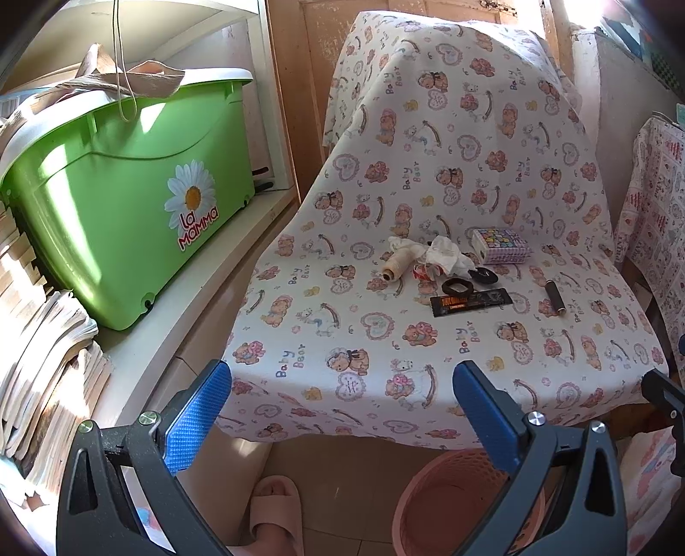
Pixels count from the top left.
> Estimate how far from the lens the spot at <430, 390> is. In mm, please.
195
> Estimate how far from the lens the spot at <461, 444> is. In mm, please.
221
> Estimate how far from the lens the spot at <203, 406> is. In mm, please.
84
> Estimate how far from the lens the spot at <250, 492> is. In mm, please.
406
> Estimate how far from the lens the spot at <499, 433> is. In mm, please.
63
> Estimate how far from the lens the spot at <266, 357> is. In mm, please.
238
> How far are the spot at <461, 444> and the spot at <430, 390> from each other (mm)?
103
